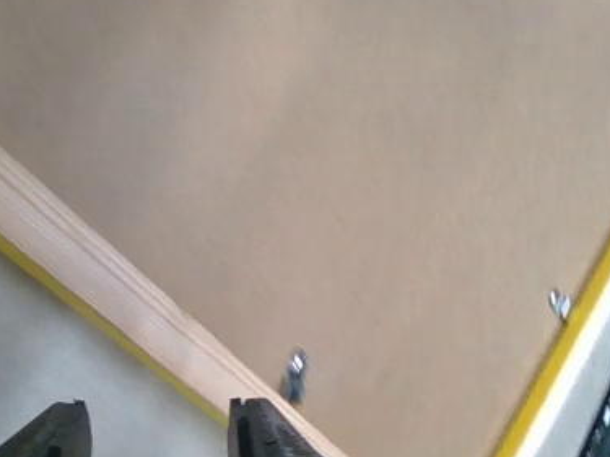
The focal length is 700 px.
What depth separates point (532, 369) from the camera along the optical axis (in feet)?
1.030

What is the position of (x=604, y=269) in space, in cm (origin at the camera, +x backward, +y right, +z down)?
(-33.6, 13.3, 1.9)

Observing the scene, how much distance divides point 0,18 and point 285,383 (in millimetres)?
135

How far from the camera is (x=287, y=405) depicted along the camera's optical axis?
22.0 cm

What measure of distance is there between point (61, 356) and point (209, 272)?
0.160 feet

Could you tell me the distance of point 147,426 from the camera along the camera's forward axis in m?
0.194

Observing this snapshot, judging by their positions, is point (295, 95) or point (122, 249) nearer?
point (122, 249)

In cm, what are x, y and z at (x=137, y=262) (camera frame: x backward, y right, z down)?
(-18.7, -4.6, 0.9)

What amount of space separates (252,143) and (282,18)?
1.44 inches

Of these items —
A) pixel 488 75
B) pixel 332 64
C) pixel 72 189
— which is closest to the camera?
pixel 72 189

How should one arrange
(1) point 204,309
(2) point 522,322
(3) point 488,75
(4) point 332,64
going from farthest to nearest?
(2) point 522,322
(3) point 488,75
(4) point 332,64
(1) point 204,309

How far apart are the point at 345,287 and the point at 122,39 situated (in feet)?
0.350

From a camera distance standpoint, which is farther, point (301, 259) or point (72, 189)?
point (301, 259)

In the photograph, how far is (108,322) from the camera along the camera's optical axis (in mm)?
182

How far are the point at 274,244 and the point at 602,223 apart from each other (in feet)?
0.619

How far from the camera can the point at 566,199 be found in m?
0.317

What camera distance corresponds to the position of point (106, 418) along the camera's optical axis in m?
0.185

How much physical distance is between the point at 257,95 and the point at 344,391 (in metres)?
0.104

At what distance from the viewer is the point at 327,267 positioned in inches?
8.95

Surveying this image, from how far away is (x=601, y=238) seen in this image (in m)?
0.337

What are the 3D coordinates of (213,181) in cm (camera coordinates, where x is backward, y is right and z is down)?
(-19.8, -2.6, -1.3)

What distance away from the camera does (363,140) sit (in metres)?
0.234

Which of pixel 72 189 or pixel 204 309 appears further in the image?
pixel 204 309
